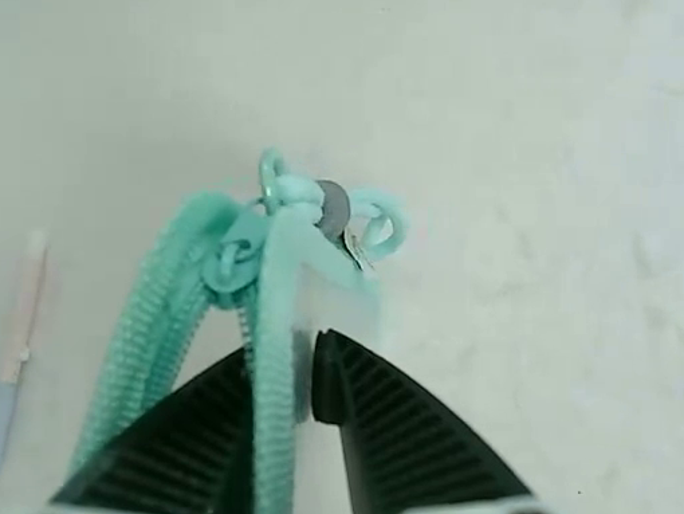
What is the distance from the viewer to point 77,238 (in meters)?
0.310

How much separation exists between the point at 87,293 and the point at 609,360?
251 mm

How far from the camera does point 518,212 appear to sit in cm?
27.5

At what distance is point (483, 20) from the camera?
0.282m

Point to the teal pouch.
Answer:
(166, 310)

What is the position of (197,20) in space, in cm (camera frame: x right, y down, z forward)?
(-7.3, -11.9, 30.5)

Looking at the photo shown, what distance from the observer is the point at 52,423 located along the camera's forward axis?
12.05 inches

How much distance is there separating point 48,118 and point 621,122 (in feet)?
0.923

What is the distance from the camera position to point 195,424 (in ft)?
0.340

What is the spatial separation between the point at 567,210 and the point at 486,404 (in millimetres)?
94

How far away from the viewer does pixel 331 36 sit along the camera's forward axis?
11.53 inches

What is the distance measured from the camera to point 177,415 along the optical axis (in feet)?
0.344

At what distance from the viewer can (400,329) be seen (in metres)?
0.281

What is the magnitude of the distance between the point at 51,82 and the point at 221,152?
0.337 ft

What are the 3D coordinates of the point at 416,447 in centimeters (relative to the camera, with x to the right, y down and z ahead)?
(1.2, 3.1, 10.0)

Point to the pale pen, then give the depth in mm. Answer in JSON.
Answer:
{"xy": [8, 357], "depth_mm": 312}
